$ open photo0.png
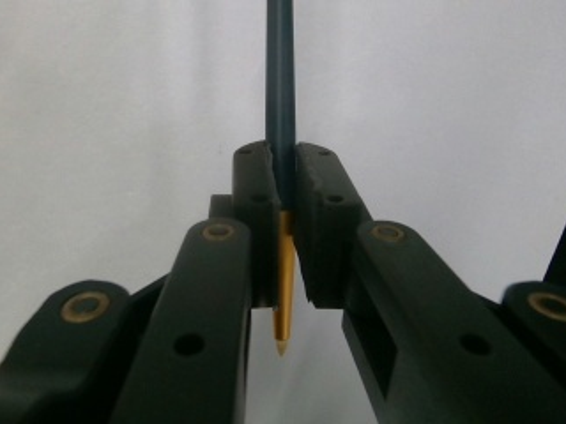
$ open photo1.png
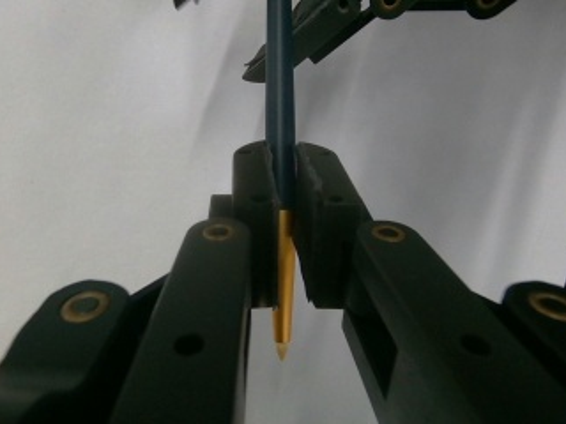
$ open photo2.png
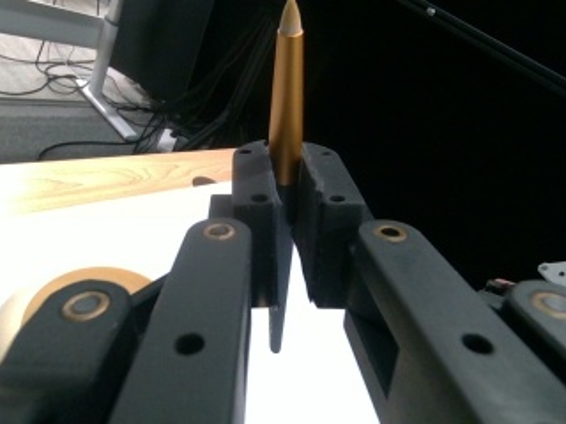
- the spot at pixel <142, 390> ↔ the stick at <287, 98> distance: 0.076 m.
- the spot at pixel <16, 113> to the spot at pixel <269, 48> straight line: 1.103 m.
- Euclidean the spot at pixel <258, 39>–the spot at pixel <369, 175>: 0.714 m.
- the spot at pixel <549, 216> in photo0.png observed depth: 0.172 m.
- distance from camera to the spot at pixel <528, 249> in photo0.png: 0.170 m.
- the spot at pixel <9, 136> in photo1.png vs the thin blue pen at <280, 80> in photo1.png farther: The spot at pixel <9, 136> in photo1.png.
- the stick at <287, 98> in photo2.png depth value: 0.099 m.
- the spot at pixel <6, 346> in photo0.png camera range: 0.144 m.
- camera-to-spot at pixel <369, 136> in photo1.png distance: 0.167 m.
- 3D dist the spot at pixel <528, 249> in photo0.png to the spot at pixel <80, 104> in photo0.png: 0.198 m.
